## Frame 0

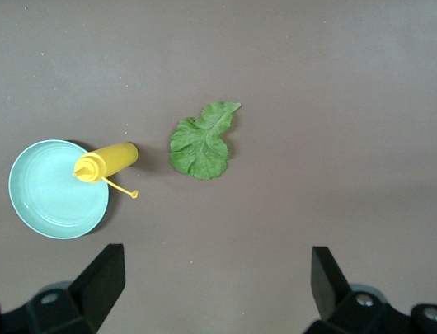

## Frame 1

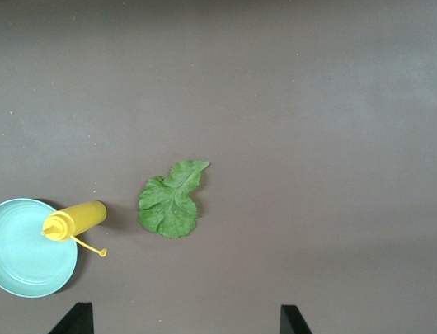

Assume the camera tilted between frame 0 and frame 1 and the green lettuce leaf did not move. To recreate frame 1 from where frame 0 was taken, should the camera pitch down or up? Up.
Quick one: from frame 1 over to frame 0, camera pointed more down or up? Down.
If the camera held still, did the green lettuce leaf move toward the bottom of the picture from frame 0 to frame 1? Yes.
